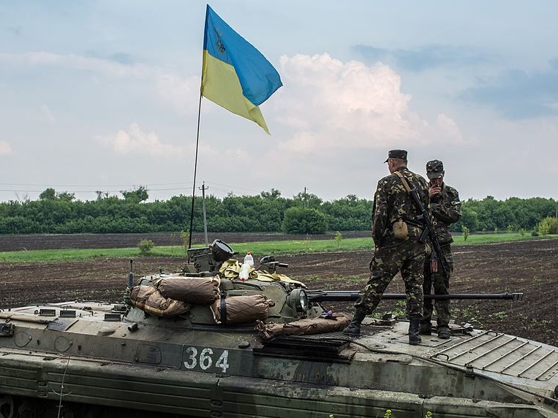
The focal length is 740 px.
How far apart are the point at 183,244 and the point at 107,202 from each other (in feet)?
110

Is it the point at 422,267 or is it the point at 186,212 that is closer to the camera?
the point at 422,267

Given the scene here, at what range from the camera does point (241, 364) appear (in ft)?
24.9

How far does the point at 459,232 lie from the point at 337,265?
148 feet

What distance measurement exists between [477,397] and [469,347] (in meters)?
1.24

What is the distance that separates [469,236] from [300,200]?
1852 cm

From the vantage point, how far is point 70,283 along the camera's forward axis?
2531 centimetres

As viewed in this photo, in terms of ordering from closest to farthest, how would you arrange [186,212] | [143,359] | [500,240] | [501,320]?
1. [143,359]
2. [501,320]
3. [500,240]
4. [186,212]

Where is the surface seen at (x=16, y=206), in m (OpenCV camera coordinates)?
(-24.77, -0.24, 69.62)

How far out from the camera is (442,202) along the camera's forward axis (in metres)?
9.11

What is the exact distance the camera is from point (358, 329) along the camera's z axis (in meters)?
8.10

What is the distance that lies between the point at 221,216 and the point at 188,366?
60350mm

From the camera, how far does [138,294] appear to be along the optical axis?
8.32 meters

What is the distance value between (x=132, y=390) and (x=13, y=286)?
1826 cm

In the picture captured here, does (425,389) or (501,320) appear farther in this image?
(501,320)

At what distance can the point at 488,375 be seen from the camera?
22.0 feet

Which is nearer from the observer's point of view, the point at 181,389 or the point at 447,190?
the point at 181,389

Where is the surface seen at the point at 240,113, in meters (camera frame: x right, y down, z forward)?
(-0.58, -1.42, 11.05)

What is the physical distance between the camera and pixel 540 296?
66.6 feet

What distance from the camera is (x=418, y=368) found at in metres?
6.88

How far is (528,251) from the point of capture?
4127cm

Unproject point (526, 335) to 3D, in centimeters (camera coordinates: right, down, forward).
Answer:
(481, 245, 1434)

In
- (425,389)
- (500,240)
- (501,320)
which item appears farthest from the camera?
(500,240)
